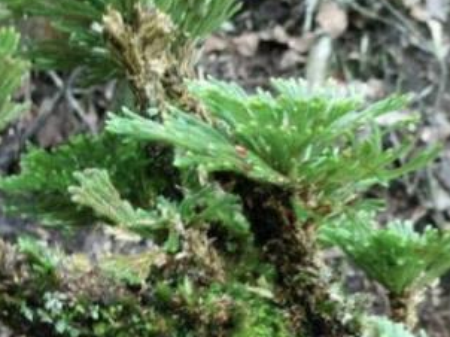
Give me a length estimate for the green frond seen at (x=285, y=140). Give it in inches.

5.2 in.

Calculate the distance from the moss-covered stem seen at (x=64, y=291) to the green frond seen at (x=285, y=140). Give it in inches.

5.4 in.

